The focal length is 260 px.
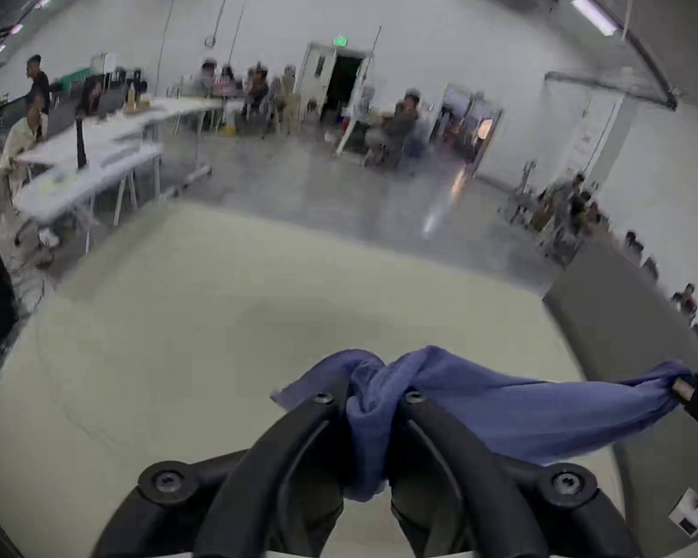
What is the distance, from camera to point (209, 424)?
0.418 m

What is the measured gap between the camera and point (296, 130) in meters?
4.714

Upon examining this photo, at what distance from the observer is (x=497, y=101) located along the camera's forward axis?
4.669 meters

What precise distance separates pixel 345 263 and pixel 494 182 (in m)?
7.074

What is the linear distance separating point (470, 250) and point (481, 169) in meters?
4.831

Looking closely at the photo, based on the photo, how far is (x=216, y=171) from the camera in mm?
2424

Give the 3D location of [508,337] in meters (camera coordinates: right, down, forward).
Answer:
(0.593, 0.225, 0.826)

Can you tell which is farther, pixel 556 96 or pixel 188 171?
pixel 556 96

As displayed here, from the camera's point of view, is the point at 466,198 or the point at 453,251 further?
the point at 466,198

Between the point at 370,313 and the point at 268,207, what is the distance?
1.726 meters

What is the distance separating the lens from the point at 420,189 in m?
3.652

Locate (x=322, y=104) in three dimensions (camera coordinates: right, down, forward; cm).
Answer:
(-71.4, -424.7, 532.4)

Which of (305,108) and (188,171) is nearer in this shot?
(188,171)

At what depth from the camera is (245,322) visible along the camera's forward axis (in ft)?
2.062

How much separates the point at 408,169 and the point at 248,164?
2969 mm

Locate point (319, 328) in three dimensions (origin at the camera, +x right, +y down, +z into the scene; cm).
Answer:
(-8.0, 13.2, 68.0)

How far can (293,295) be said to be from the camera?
74.6 centimetres

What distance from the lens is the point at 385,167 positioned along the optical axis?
4.034m

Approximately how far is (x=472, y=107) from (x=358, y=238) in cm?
568.6

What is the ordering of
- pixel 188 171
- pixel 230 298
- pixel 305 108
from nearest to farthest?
pixel 230 298, pixel 188 171, pixel 305 108

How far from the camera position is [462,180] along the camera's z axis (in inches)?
204.63

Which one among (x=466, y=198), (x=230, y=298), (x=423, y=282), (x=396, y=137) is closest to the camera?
(x=230, y=298)

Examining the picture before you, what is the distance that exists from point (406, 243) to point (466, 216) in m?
1.692
